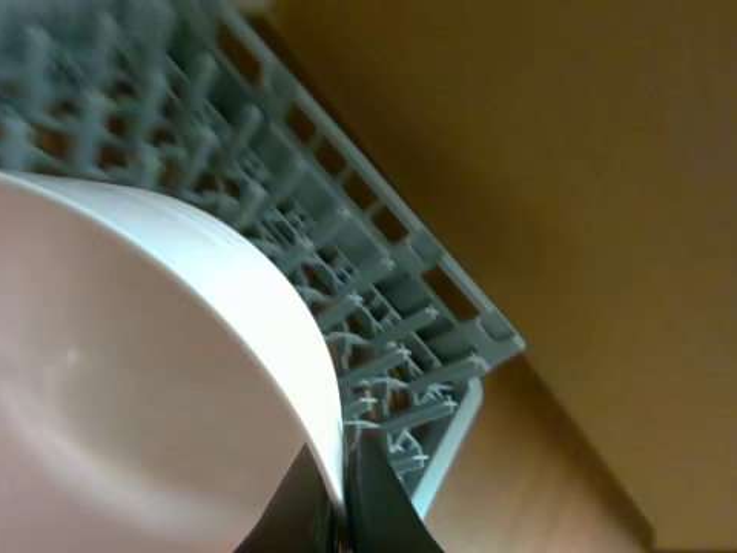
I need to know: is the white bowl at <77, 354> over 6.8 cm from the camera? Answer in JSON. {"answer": true}
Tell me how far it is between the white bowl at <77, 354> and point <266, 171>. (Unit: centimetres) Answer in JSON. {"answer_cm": 35}
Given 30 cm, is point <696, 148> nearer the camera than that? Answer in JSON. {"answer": false}
